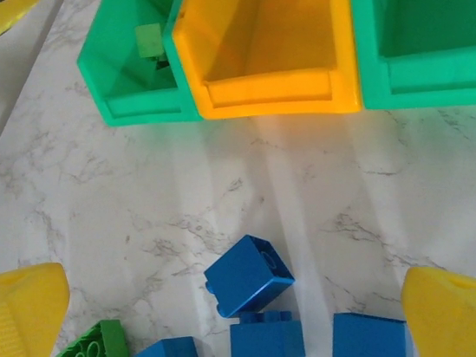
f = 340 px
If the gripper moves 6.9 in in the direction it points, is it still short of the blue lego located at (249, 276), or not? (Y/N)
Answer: N
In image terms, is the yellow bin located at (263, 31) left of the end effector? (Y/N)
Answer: N
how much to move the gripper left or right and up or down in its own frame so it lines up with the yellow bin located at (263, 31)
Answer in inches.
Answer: To center the yellow bin located at (263, 31) on the tool axis, the gripper moves 0.9 in to the right and 1.7 in up.
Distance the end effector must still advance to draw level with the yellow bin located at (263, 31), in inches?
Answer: Counting only the direction the gripper points, the yellow bin located at (263, 31) is ahead of the jaw tips by 9.8 in.
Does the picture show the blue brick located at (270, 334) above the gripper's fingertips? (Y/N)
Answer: N.
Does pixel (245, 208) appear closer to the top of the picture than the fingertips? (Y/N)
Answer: Y.
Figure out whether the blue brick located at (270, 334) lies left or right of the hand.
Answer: Measured against the claw, the blue brick located at (270, 334) lies right.
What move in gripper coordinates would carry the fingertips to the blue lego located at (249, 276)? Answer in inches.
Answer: In the end effector's own frame, reaching the blue lego located at (249, 276) takes a move of 0.3 in to the right, 3.0 in down and 3.1 in forward.
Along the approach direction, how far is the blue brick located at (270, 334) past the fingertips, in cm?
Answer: Counting only the direction the gripper points, the blue brick located at (270, 334) is ahead of the jaw tips by 5.2 cm.
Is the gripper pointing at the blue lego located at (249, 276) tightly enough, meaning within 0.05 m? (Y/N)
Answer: N
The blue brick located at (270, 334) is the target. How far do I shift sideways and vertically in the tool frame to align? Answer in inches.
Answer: To center the blue brick located at (270, 334) on the tool axis, the gripper moves 0.7 in to the right and 3.5 in down.
